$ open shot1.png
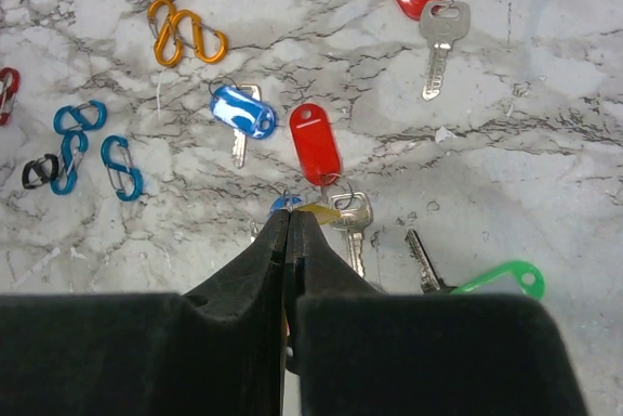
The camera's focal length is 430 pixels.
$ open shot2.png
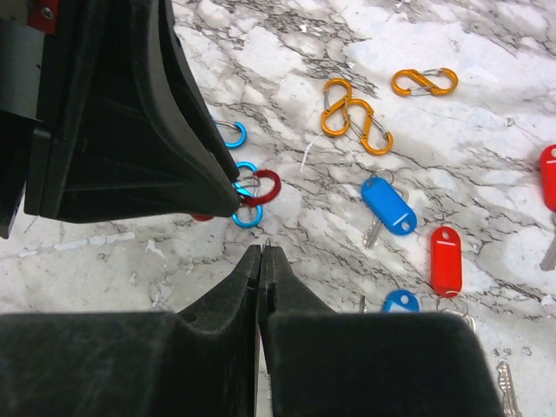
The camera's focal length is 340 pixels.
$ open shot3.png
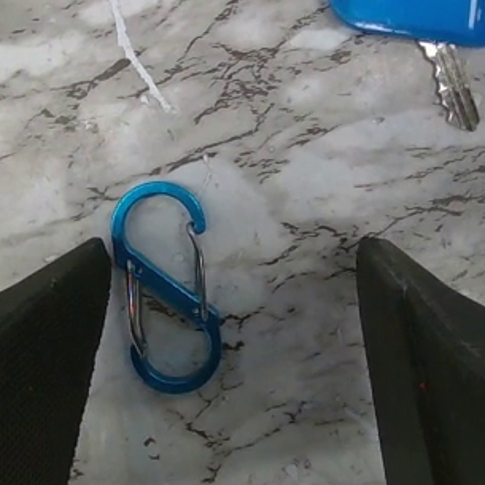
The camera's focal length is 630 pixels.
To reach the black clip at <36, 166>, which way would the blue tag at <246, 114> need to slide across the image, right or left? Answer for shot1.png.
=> Left.
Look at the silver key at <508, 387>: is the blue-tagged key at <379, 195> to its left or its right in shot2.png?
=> Left.
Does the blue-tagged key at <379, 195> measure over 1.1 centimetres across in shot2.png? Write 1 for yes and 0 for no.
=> 1
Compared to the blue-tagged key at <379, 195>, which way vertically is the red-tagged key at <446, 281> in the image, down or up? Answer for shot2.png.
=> Down.
